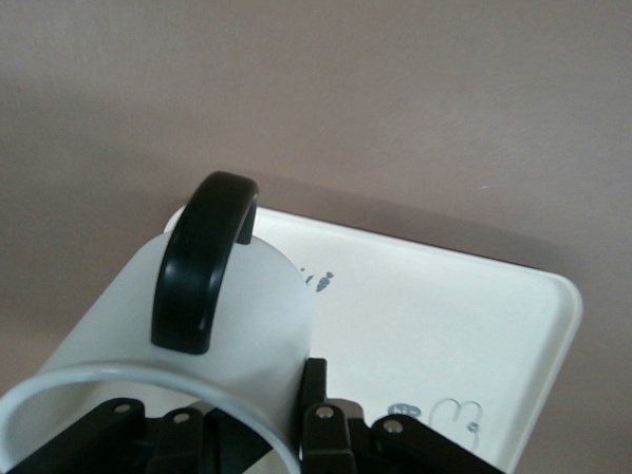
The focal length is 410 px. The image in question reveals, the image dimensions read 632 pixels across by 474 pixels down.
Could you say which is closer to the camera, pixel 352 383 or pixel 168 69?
pixel 168 69

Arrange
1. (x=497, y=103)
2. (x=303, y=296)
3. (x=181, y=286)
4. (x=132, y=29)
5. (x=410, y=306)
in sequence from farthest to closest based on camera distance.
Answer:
(x=410, y=306), (x=497, y=103), (x=132, y=29), (x=303, y=296), (x=181, y=286)

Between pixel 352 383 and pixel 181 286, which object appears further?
pixel 352 383

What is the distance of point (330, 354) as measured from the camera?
0.994 feet

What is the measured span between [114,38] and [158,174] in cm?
8.2

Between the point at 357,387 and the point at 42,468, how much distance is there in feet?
0.82

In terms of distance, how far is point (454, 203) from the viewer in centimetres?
28.4

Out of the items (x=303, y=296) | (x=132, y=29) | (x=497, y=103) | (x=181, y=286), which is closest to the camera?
(x=181, y=286)

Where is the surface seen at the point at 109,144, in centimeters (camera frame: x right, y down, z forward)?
(-12.9, -5.8, 25.8)

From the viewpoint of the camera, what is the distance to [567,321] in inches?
12.08

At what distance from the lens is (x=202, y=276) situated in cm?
10.3

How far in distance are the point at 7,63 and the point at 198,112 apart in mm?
110

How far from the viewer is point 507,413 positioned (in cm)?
33.0

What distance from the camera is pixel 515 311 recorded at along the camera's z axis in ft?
1.00

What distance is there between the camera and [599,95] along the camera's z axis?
27.1 cm

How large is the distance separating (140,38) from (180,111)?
0.05 meters

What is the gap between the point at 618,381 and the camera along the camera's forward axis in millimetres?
332

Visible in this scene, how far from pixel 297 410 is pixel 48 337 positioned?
242 mm

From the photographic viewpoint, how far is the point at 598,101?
27.2cm

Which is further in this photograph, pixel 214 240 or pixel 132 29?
pixel 132 29

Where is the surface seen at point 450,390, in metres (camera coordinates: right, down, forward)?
(0.107, 0.122, 0.320)

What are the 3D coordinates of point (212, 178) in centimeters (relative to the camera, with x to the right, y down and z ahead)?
(-3.0, -1.7, 12.1)

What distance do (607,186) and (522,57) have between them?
0.11 m
